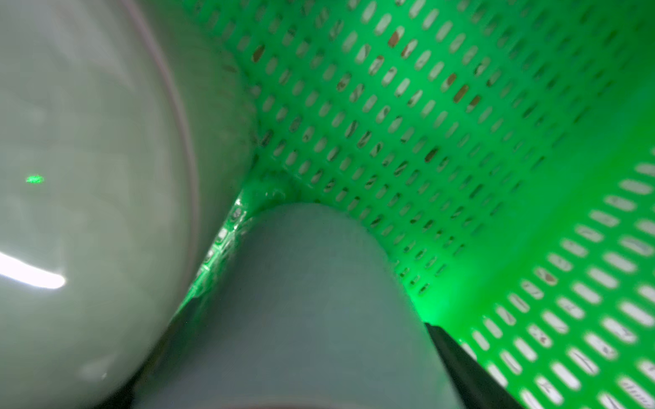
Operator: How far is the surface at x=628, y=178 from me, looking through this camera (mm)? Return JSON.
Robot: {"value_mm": 121}
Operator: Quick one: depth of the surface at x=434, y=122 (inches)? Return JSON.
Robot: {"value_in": 4.8}
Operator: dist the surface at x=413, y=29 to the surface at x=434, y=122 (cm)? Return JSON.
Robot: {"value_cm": 3.5}
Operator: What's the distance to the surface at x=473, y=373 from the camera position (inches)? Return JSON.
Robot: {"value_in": 3.1}
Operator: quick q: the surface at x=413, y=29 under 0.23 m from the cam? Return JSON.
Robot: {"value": true}
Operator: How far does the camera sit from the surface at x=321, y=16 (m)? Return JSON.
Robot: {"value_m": 0.103}
